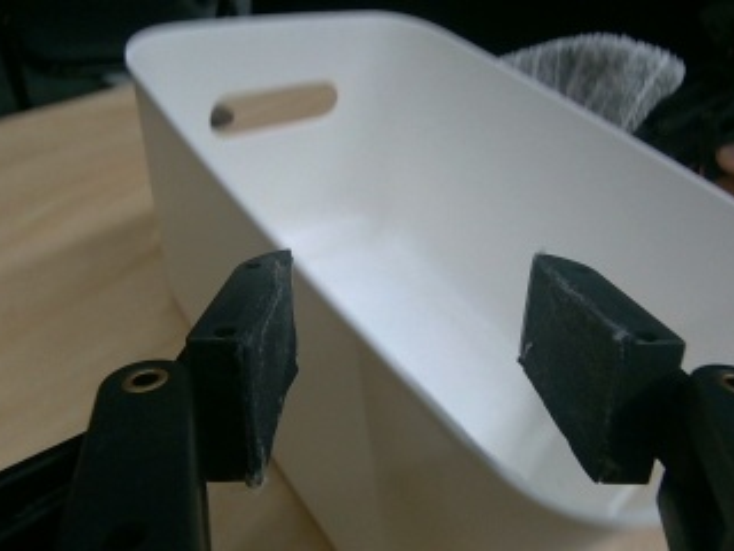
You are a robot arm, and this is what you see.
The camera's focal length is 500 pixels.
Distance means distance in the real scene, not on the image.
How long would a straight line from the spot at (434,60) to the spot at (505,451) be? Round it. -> roughly 0.23 metres
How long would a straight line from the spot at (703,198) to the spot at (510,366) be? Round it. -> roughly 0.14 metres
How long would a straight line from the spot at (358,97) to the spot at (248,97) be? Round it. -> roughly 0.22 metres
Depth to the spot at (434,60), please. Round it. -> roughly 0.31 metres
